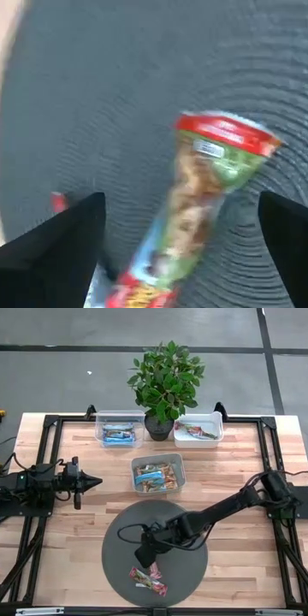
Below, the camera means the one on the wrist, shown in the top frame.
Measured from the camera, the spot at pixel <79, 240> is 3.0 inches away.
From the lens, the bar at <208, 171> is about 4.3 inches away.
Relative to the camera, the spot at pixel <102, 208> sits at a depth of 3.9 inches.
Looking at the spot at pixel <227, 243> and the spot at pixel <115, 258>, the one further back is the spot at pixel <115, 258>.
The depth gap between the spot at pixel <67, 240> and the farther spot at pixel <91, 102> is 3.7 inches.
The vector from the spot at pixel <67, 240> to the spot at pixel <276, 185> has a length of 3.6 inches.
